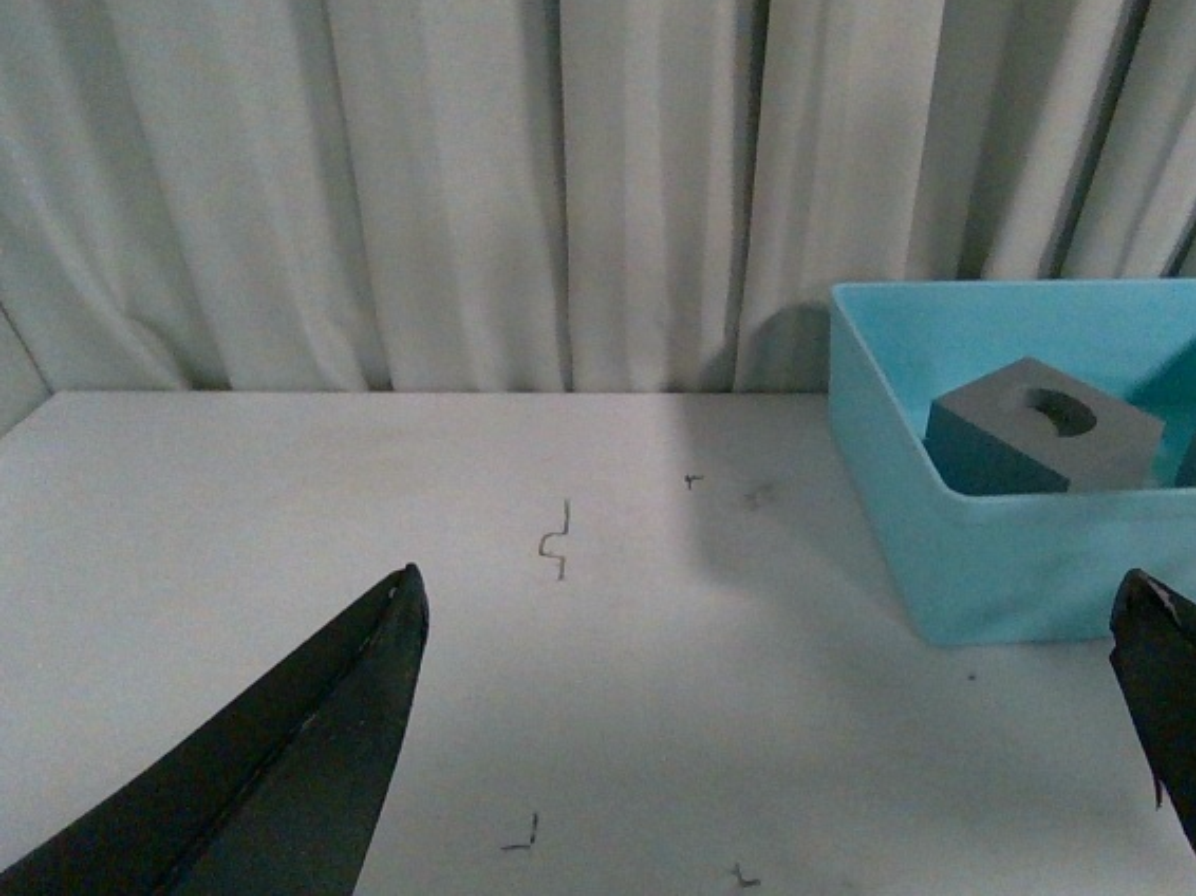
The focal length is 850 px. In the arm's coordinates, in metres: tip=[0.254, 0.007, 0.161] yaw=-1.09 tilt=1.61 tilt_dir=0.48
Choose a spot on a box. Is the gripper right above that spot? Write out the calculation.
Box: pixel (1078, 558)
Spot straight below the gripper: below the image
Offset right in the image ≈ 0.185 m
Offset up in the image ≈ 0.232 m
Image right, in the arm's axes = (cos(yaw), sin(yaw)) = (cos(-1.09), sin(-1.09)) = (0.462, -0.887)
Image up, in the arm's axes = (-sin(yaw), cos(yaw)) = (0.887, 0.462)
Move = offset right * image right + offset up * image up = 0.185 * (0.462, -0.887) + 0.232 * (0.887, 0.462) = (0.291, -0.057) m
Target = tip + move = (0.254, 0.007) + (0.291, -0.057) = (0.545, -0.050) m
Length of the move = sqrt(0.291^2 + (-0.057)^2) = 0.297 m
Lined up (within 0.02 m)? 0.297 >= 0.02, so no
